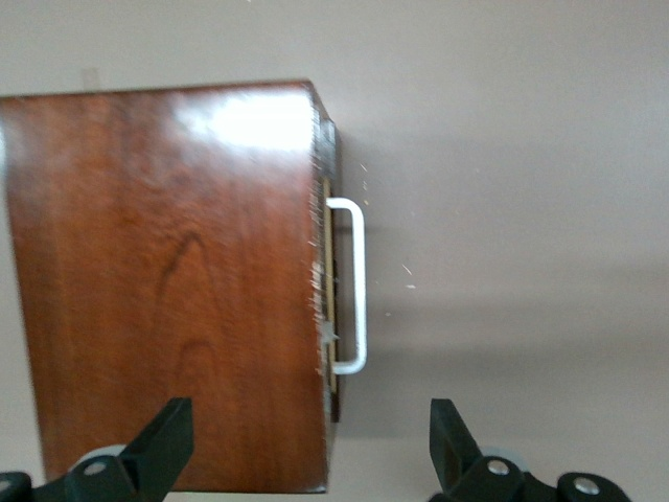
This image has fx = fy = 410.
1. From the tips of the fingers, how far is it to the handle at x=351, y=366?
22.6 cm
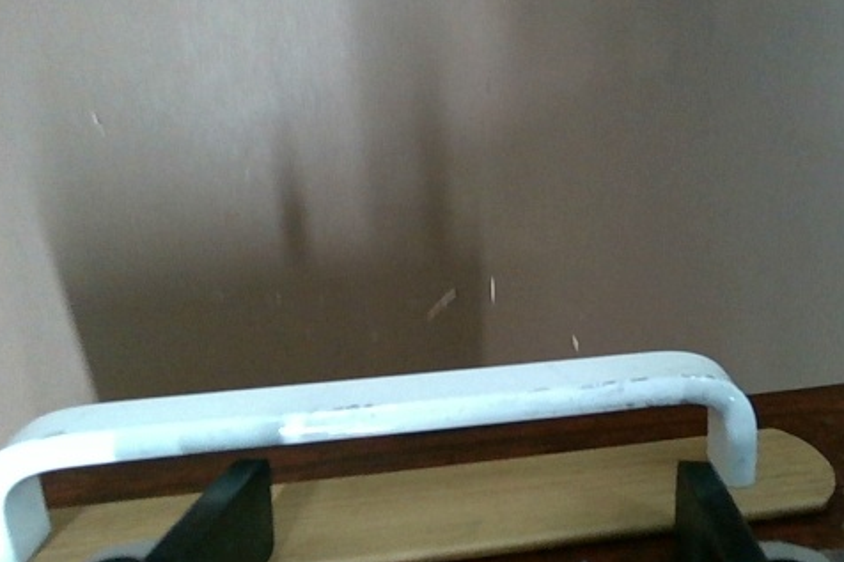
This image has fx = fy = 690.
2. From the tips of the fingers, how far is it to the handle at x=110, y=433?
7.9 cm
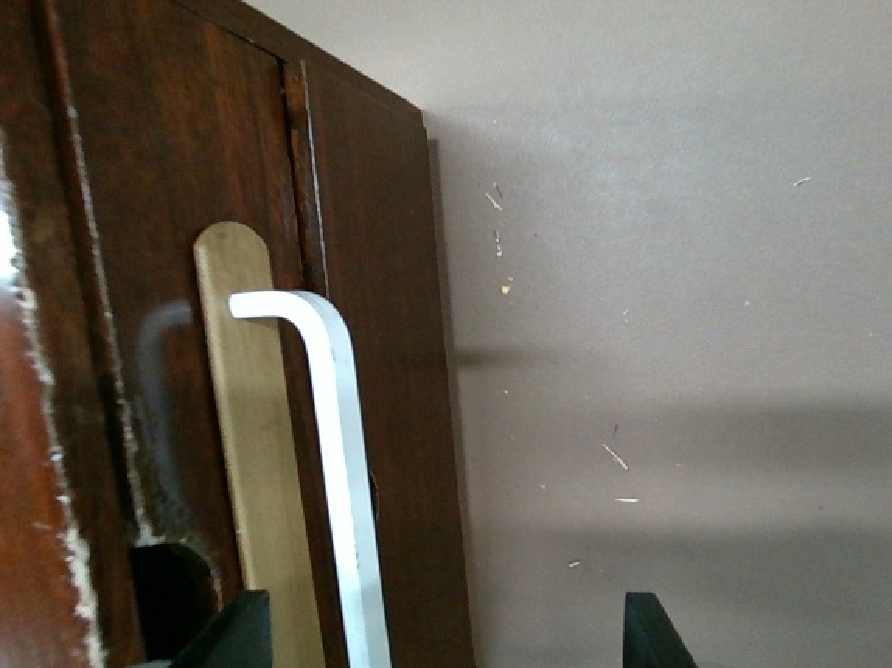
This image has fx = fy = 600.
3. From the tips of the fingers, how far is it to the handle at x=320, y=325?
8.5 cm
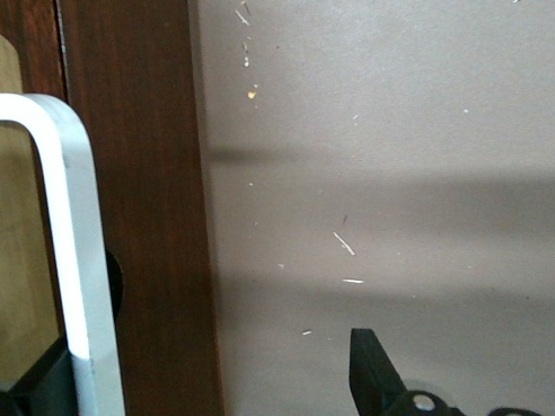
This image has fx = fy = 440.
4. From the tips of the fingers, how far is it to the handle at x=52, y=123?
9.9 cm
